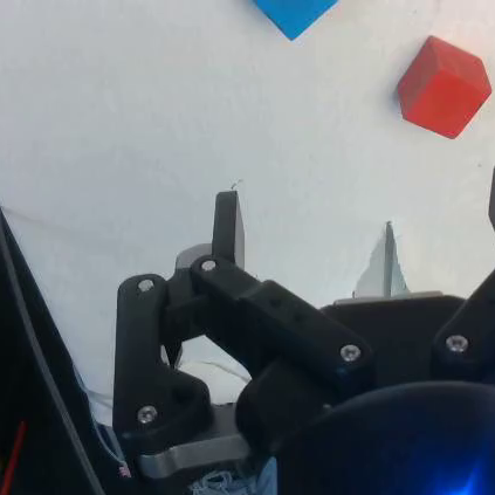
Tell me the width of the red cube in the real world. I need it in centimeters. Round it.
Approx. 6 centimetres
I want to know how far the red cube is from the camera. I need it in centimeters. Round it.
Approx. 54 centimetres
